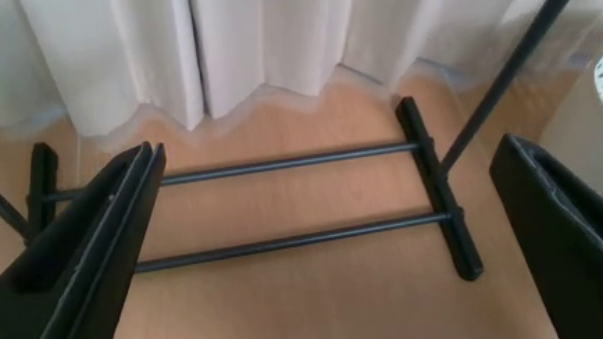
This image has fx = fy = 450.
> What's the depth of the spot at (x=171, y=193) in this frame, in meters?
The spot at (x=171, y=193) sits about 0.884 m away.
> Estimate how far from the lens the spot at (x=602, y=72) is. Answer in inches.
The spot at (x=602, y=72) sits about 27.8 in away.
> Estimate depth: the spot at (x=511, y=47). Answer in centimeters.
Estimated at 104.0 cm.
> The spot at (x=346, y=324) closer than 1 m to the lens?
yes
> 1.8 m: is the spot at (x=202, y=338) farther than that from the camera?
no
